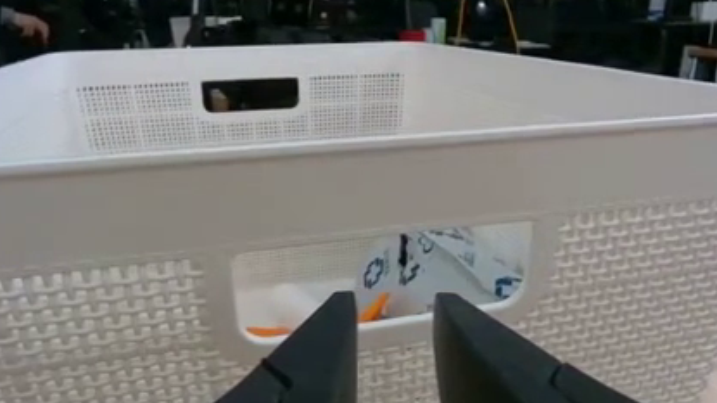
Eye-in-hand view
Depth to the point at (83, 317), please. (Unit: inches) 4.8
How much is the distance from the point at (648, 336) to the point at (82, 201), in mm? 171
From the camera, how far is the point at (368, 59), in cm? 48.2
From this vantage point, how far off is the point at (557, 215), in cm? 15.0
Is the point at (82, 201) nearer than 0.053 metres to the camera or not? Nope.
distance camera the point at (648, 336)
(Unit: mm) 181
